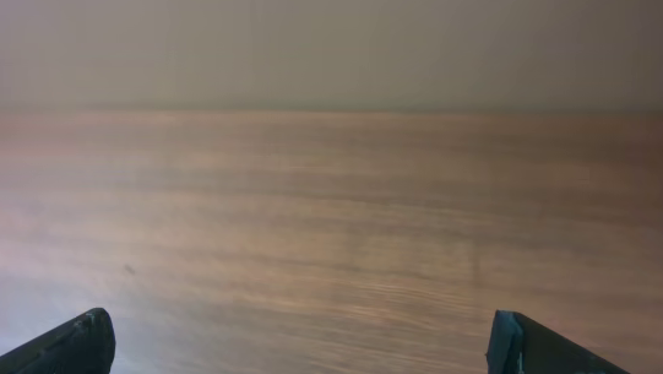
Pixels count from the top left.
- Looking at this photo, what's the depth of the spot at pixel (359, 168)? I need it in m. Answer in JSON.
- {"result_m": 0.480}
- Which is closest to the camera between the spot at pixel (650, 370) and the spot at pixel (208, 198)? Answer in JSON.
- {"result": "spot at pixel (650, 370)"}
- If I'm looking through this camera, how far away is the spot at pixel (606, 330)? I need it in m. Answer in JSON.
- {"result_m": 0.286}
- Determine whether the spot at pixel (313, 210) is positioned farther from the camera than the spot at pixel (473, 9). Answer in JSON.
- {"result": false}
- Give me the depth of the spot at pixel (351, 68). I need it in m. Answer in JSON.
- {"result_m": 0.597}
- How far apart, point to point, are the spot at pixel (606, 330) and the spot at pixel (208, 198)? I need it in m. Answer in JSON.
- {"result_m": 0.376}
